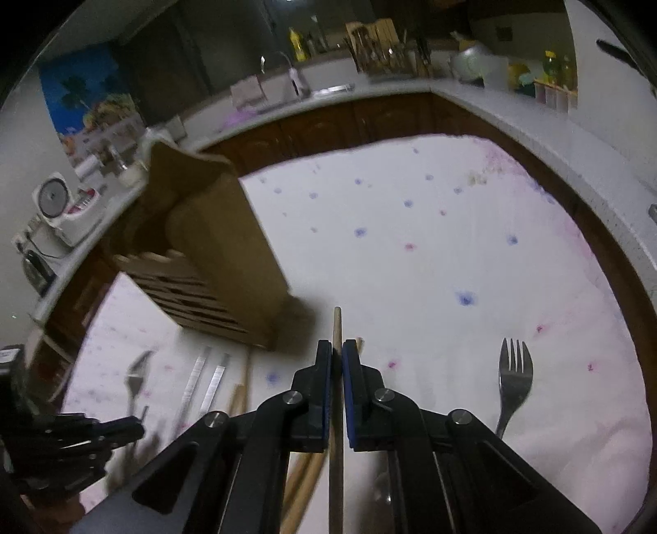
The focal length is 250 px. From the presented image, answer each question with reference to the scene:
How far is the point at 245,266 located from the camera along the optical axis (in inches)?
6.90

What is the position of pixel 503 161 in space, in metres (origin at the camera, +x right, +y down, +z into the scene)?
(0.278, -0.198, 0.310)

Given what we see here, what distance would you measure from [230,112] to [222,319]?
1844 millimetres

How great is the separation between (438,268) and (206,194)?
201mm

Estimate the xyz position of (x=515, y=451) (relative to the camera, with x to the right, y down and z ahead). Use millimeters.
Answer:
(120, 112, 105)

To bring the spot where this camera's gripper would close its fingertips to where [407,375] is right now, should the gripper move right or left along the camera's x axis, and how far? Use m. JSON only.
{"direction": "right", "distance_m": 0.052}

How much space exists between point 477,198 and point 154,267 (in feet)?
1.164

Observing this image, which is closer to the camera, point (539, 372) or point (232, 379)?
point (539, 372)

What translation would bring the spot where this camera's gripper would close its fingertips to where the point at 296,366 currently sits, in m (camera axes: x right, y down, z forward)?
(-0.031, 0.032, 0.067)

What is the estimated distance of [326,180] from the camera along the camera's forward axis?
0.390 meters

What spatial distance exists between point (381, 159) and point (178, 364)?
1.377 feet

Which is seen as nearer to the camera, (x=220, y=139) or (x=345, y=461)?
(x=345, y=461)

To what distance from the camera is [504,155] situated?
32.2 cm

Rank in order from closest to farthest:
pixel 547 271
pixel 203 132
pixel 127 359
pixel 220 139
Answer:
pixel 547 271 < pixel 127 359 < pixel 220 139 < pixel 203 132

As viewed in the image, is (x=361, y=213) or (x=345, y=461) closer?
(x=345, y=461)

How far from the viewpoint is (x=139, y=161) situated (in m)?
1.109

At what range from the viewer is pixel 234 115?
1.186 metres

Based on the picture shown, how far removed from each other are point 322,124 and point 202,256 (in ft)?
3.696

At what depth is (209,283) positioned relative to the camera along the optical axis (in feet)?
0.496

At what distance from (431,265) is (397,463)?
20.1cm

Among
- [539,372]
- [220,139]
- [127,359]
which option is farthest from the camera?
[220,139]

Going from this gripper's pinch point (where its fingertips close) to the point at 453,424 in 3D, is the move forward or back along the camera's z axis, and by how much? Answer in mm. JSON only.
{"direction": "back", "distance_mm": 66}

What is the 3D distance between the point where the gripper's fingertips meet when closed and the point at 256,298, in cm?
8.9

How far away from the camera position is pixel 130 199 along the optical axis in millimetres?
898

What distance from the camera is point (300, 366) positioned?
0.196m

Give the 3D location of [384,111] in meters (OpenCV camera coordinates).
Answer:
(0.231, -0.761, 0.928)

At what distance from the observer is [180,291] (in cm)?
18.0
